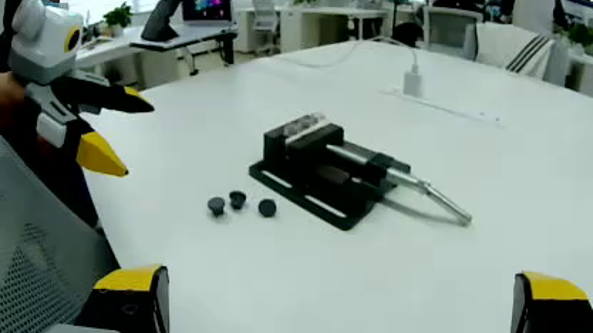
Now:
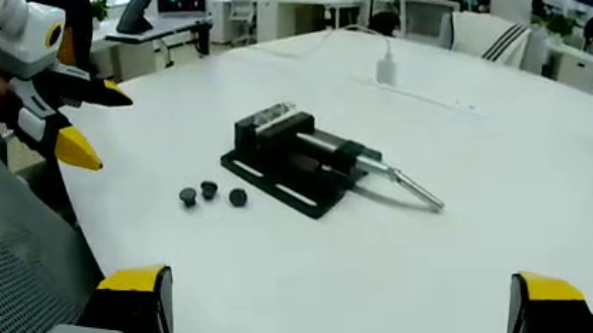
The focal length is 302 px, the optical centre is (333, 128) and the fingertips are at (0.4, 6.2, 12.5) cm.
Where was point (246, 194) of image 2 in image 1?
[275, 204]
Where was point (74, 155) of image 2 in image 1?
[97, 162]
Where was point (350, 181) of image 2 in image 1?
[379, 193]
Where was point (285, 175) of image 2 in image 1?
[314, 187]
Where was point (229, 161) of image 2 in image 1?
[258, 171]
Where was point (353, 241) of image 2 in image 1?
[379, 251]
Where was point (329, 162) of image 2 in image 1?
[359, 174]
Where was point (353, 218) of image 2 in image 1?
[382, 230]
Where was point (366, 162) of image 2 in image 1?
[395, 175]
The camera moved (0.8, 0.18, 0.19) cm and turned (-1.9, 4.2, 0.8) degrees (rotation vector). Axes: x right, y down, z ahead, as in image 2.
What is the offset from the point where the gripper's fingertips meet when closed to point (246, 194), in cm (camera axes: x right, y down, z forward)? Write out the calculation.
Match in image 1: (275, 204)
Lens distortion: small
With the camera's turn undone = (275, 204) rotated by (1.9, -4.2, -0.8) degrees = (253, 196)
Shift in x = 253 - 246 = 7 px, too small to triangulate
Estimated depth: about 27.5 cm
Right of the camera: about -8.4 cm
Down from the camera: about 6.3 cm
From the fingertips = (right, down, depth) - fingertips = (-8.4, 6.3, 27.5) - (0.4, 6.2, 12.5) = (-8.8, 0.1, 15.0) cm
Is that point where the fingertips would close? no
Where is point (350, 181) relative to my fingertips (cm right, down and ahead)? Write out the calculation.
Match in image 1: (379, 193)
Lens distortion: small
With the camera's turn undone = (379, 193) rotated by (1.9, -4.2, -0.8) degrees = (357, 182)
Shift in x = 357 - 350 = 7 px, too small to triangulate
Estimated depth: about 30.5 cm
Right of the camera = (x - centre x) * depth / focal length = (350 - 333) * 30.5 / 302 = 1.7 cm
Down from the camera = (y - centre y) * depth / focal length = (181 - 128) * 30.5 / 302 = 5.4 cm
From the fingertips = (right, down, depth) - fingertips = (1.7, 5.4, 30.5) - (0.4, 6.2, 12.5) = (1.3, -0.8, 18.0) cm
Is that point where the fingertips would close? no
